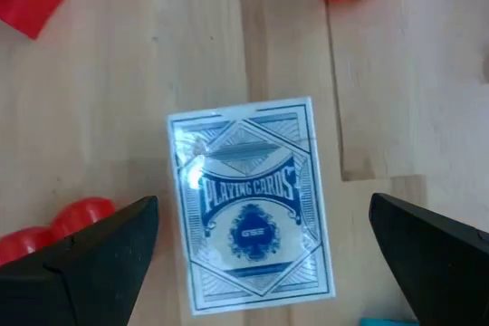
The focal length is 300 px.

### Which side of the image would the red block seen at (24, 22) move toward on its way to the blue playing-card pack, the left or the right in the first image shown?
right

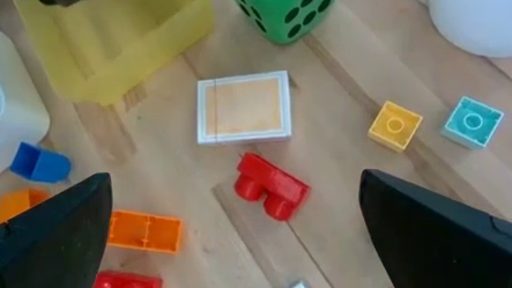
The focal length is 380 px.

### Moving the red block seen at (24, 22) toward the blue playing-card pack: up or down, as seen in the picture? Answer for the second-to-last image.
down

